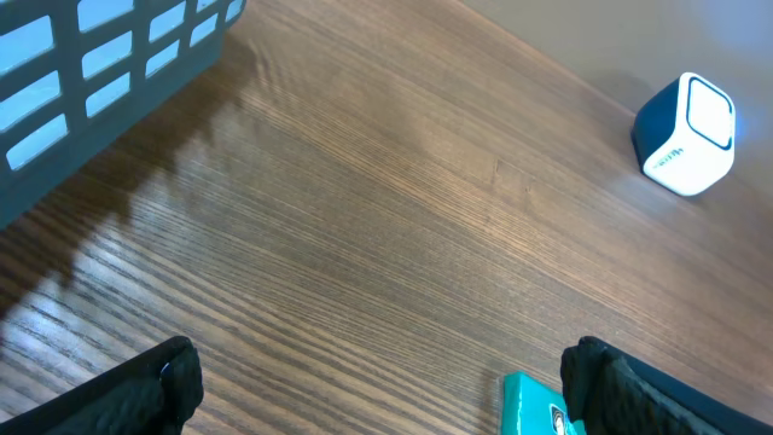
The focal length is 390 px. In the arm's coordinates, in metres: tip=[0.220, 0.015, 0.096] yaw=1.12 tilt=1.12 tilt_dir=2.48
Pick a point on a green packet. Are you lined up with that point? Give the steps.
Green packet: at (535, 416)
Spot straight below the gripper: (287, 420)
Offset right in the image ≈ 0.130 m
Offset up in the image ≈ 0.009 m
Image right, in the arm's axes = (cos(yaw), sin(yaw)) = (cos(1.12), sin(1.12)) = (0.436, 0.900)
Image up, in the arm's axes = (-sin(yaw), cos(yaw)) = (-0.900, 0.436)
Move = offset right · image right + offset up · image up = 0.130 · (0.436, 0.900) + 0.009 · (-0.900, 0.436) = (0.049, 0.121) m
New position = tip + move = (0.220, 0.015) + (0.049, 0.121) = (0.269, 0.136) m
Length of the move = √(0.049² + 0.121²) = 0.131 m
Lined up (within 0.02 m)? 0.131 ≥ 0.02, so no
